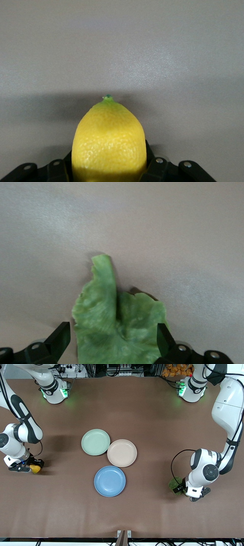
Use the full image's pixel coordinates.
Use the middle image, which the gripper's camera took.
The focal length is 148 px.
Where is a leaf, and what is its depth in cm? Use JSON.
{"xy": [118, 326], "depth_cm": 15.6}
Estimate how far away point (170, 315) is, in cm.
16.4
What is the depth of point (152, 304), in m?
0.149
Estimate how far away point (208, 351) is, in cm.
10.0
